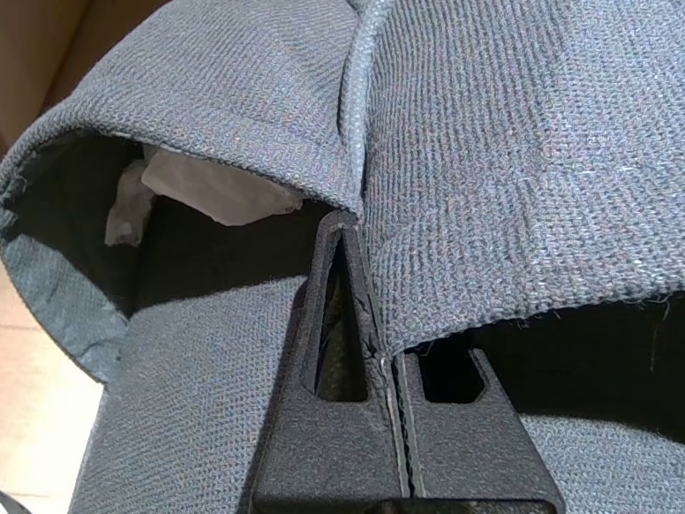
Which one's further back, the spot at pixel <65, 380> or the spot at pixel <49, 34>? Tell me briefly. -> It would be the spot at pixel <49, 34>.
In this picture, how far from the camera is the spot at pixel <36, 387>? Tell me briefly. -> Roughly 67.9 cm.
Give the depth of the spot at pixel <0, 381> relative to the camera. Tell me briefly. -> 67.5 cm, roughly.
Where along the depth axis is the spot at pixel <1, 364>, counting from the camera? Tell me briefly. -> It's roughly 68.6 cm from the lens.
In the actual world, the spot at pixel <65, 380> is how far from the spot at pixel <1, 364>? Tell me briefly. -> Just about 8.4 cm.
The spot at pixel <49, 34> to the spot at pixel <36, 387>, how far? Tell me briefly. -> It's about 56.8 cm.
